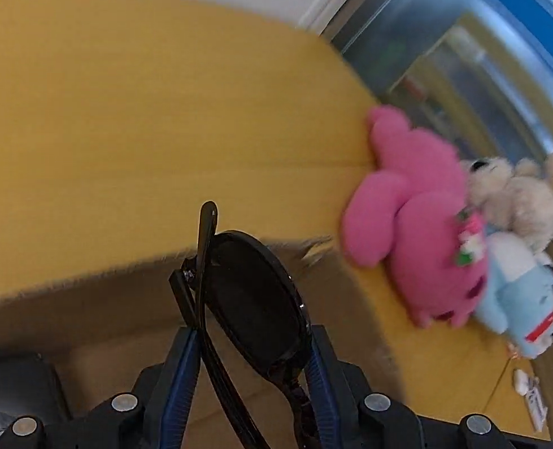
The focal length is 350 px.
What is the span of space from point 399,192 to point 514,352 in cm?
39.2

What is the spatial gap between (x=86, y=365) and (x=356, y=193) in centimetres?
33.6

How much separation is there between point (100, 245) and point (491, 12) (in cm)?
77.3

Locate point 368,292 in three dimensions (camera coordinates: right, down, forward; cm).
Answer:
(9.7, 7.1, 35.3)

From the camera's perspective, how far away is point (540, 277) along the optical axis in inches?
15.35

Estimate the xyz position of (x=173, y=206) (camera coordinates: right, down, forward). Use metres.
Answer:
(-0.084, -0.015, 0.277)

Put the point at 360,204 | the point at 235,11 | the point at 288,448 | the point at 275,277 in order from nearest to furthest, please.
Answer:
the point at 275,277
the point at 288,448
the point at 360,204
the point at 235,11

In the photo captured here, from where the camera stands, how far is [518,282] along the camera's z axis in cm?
38.8

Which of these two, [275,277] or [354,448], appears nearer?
[354,448]

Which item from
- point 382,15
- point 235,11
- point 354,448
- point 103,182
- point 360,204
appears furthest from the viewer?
point 382,15

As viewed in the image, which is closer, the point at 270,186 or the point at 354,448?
the point at 354,448

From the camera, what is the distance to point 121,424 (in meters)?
0.06

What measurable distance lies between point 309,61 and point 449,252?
1.486 ft

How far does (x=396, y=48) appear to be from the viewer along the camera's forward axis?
2.270ft

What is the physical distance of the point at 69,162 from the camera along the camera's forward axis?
24.1 centimetres

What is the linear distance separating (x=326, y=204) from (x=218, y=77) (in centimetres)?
21.2

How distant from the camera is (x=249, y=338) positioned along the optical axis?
118 millimetres

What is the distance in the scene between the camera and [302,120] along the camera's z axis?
1.522ft

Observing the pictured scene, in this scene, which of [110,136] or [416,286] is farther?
[416,286]

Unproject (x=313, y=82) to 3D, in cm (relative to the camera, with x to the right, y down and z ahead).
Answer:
(6.5, -24.3, 55.7)

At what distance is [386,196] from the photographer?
389mm

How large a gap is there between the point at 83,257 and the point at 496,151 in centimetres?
70.2

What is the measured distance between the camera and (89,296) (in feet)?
0.48
